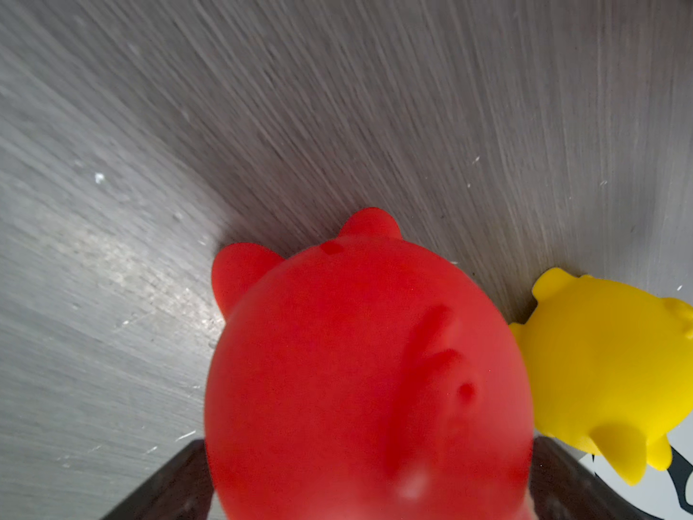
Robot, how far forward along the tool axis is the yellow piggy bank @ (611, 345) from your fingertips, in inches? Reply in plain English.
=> To be level with the yellow piggy bank @ (611, 345), the gripper must still advance 3.5 in.
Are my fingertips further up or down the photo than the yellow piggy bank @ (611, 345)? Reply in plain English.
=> In the photo, the fingertips appear further down.
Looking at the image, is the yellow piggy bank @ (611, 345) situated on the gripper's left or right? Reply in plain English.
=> In the photo, the yellow piggy bank @ (611, 345) is found to the right of the gripper.
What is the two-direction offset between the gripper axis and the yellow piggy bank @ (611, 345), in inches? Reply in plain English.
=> The sideways and vertical offset from the gripper's axis to the yellow piggy bank @ (611, 345) is 5.7 in right and 1.2 in down.
